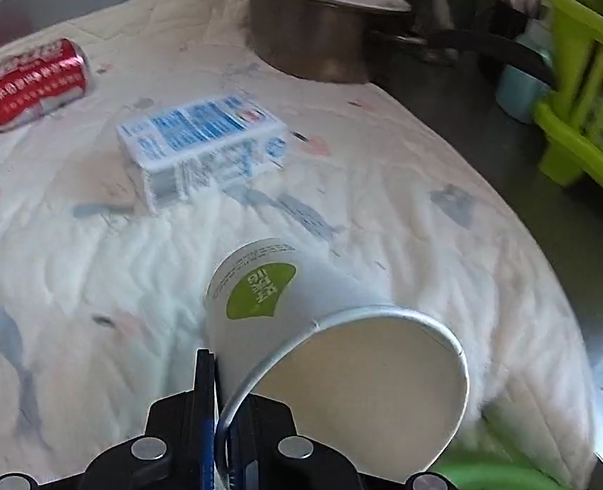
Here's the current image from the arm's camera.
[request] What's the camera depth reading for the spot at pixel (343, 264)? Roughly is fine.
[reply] The spot at pixel (343, 264) sits about 276 mm away.
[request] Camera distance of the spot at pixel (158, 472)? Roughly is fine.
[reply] Close to 70 mm.
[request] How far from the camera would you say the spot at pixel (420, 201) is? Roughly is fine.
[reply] Approximately 323 mm.
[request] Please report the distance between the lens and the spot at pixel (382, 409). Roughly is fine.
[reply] It's roughly 140 mm from the lens.
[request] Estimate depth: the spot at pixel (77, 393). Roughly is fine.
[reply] That's 195 mm.
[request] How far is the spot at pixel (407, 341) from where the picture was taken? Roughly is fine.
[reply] Around 136 mm.
